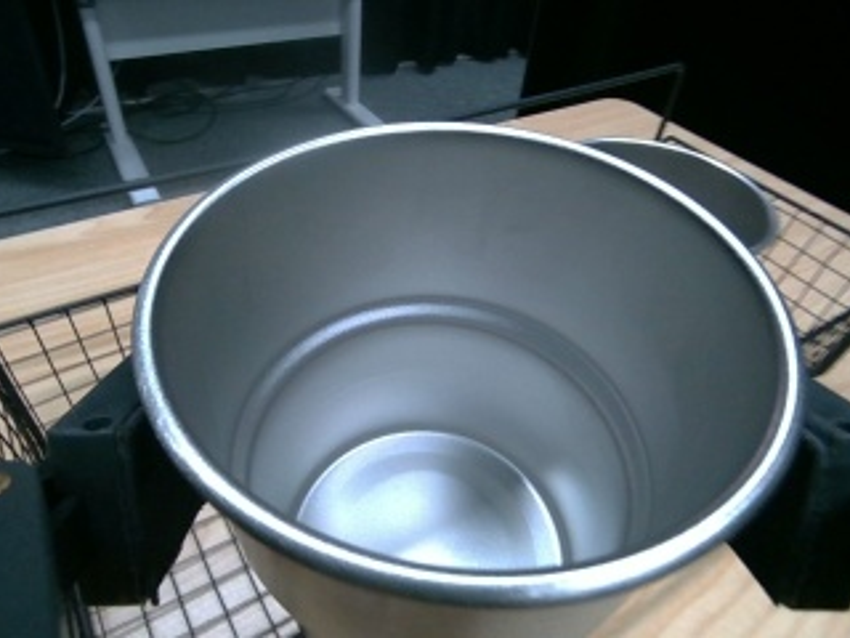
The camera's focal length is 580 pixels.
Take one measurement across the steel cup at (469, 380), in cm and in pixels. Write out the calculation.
Physical size: about 6.7 cm
Edge pixels: (136, 380), (806, 380)
Apparent size = 806 - 136 = 670 px
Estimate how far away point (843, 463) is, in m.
0.060
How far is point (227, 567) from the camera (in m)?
0.219
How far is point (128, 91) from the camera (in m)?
1.893
